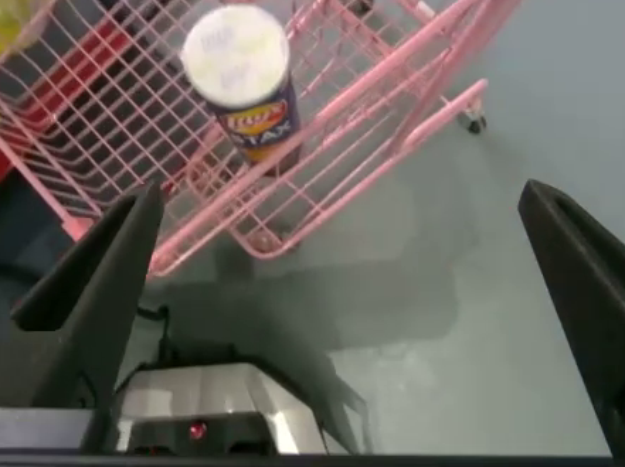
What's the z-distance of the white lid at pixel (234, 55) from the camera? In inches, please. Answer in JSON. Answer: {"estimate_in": 12.1}
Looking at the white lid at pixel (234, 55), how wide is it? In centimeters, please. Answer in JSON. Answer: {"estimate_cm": 7.0}
